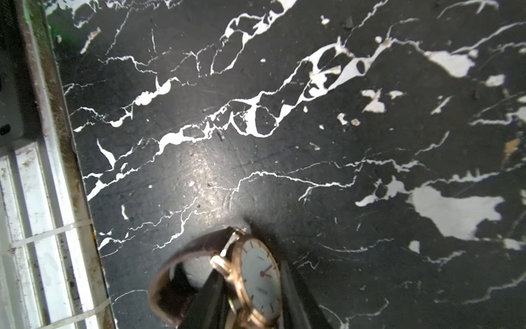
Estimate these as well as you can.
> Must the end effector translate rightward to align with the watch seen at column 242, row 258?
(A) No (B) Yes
A
